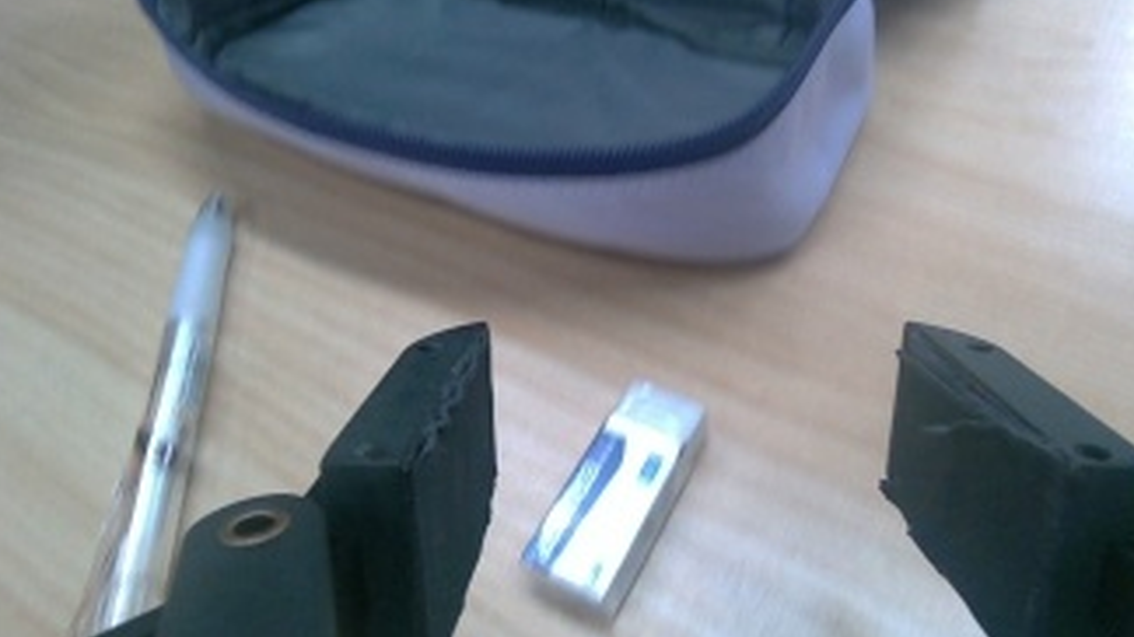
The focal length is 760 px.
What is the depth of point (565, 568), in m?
0.134
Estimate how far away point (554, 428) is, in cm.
16.6
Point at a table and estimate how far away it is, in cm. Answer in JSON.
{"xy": [1114, 180], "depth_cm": 19.3}
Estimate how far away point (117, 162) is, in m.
0.252
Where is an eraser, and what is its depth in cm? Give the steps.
Location: (617, 495)
Opposite edges: (563, 593), (680, 397)
Size in the image = √((680 - 563)² + (593 - 397)²) = 228 px
True size ≈ 4.4 cm
Depth = focal length × true size / size in the image = 760 × 4.4 / 228 = 14.7 cm
